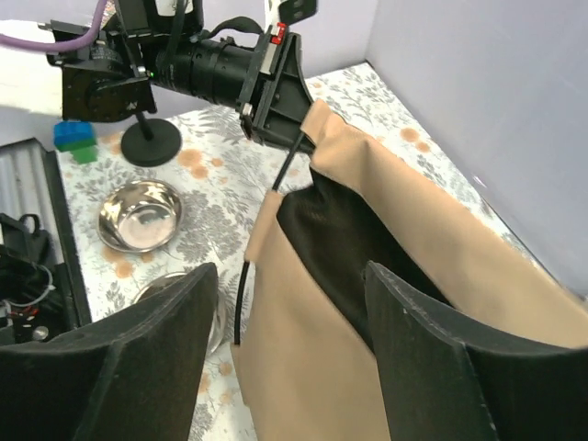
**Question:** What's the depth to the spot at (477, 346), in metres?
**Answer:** 0.065

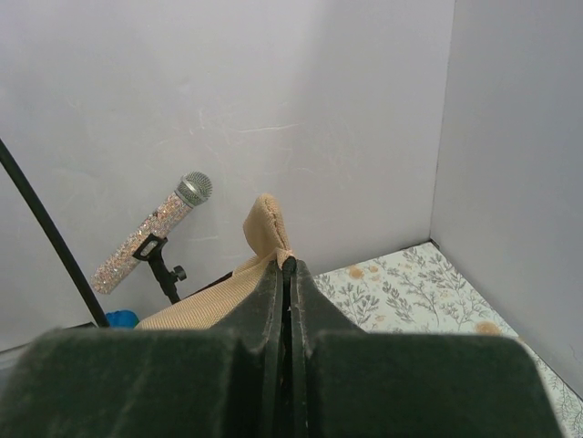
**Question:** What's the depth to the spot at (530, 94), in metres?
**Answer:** 0.468

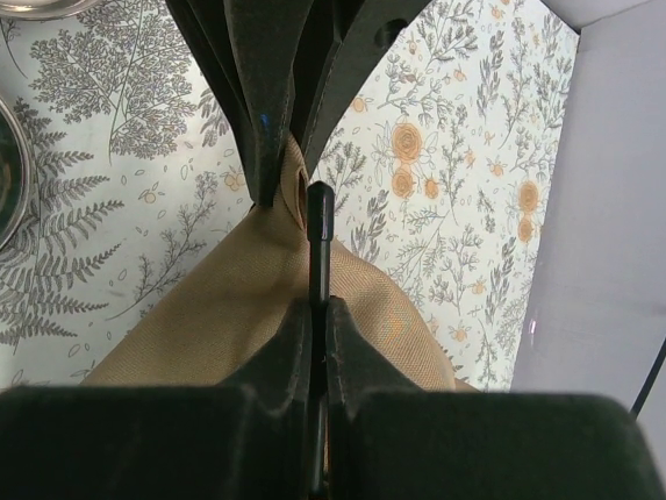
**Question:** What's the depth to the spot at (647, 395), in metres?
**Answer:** 0.462

